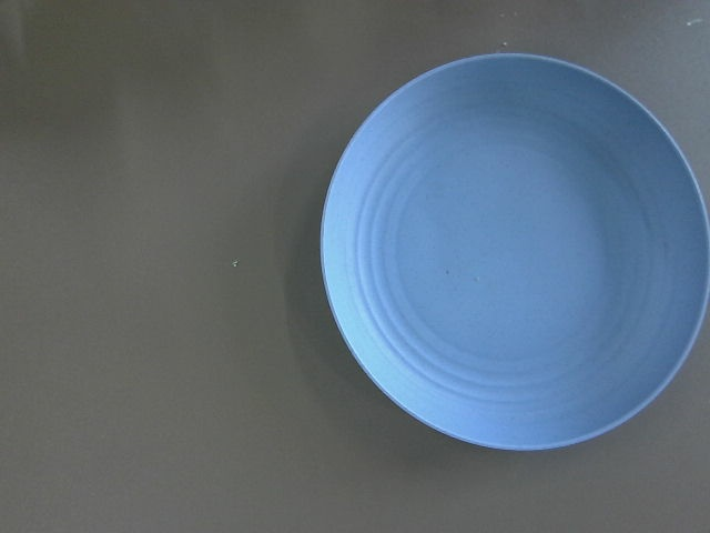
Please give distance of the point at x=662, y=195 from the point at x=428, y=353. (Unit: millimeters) Looks like 170 mm.
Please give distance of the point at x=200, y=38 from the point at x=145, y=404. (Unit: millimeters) Looks like 225 mm.
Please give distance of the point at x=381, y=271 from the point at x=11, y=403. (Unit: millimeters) Looks like 228 mm.
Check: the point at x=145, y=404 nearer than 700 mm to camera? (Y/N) Y
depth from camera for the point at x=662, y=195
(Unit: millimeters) Close to 309 mm.
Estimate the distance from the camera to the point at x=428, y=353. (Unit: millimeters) Roughly 307 mm from the viewpoint.
